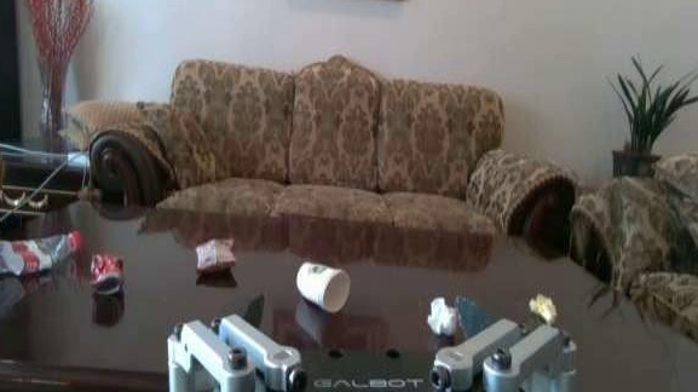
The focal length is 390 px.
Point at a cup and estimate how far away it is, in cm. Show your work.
Position in the image: (324, 284)
Endpoints: (298, 272), (347, 297)
Apparent size = √((347 − 298)² + (297 − 272)²) = 55 px
Actual size ≈ 11.8 cm
Depth = focal length × actual size / apparent size = 390 × 11.8 / 55 = 83.7 cm
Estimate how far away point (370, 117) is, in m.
2.419
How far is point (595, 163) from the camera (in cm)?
274.4
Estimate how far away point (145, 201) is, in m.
1.845
